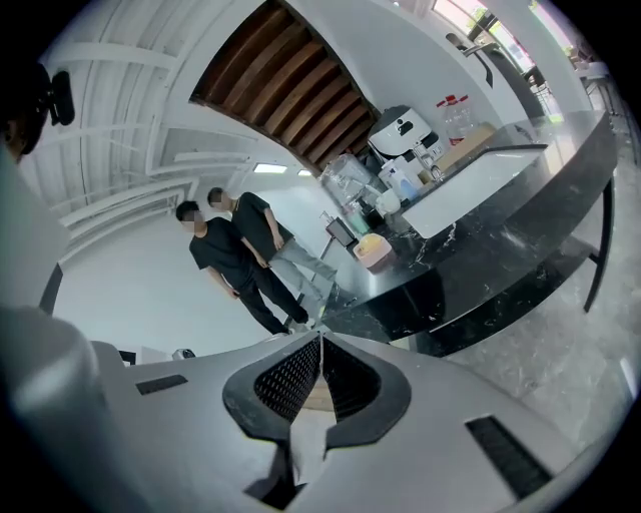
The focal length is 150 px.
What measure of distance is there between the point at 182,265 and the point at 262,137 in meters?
2.178

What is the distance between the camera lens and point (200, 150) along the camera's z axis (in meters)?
1.241

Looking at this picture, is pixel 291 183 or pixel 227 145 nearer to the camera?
pixel 227 145

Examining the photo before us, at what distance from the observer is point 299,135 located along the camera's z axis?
1.686 meters

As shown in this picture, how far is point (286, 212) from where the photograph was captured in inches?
129.27

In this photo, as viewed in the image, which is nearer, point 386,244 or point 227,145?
point 386,244

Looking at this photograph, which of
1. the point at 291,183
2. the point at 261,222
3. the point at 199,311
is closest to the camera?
the point at 261,222

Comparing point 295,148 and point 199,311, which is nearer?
point 199,311

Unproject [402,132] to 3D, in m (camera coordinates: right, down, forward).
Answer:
(0.704, -1.115, 1.020)

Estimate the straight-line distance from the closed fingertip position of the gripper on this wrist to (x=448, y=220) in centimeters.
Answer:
33.4

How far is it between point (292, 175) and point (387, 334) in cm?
476.1

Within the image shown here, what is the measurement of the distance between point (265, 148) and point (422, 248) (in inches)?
118.57

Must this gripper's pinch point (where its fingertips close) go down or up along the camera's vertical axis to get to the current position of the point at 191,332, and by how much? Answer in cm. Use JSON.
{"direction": "down", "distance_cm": 75.9}

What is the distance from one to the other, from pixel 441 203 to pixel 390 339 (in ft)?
1.231

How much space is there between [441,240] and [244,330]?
2143 millimetres

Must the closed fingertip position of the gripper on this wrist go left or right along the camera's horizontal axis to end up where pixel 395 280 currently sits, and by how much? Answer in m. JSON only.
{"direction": "right", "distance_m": 0.140}

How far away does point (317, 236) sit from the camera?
377.4cm

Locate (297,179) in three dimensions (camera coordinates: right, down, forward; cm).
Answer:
(-75.1, -239.2, 426.9)

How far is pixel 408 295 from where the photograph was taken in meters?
0.244

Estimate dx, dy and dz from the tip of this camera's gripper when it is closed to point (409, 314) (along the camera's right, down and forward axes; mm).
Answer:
(176, 56, 156)

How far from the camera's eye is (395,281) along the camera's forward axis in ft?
0.851

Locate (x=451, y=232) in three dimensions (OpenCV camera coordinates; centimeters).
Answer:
(23.4, -4.6, 22.5)

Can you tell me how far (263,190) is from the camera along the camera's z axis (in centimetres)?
301.7

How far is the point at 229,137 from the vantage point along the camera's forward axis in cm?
143.6

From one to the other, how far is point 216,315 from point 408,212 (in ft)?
6.867

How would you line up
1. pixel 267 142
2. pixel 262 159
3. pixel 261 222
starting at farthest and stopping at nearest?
pixel 262 159
pixel 267 142
pixel 261 222

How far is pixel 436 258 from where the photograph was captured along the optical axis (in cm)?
21.7
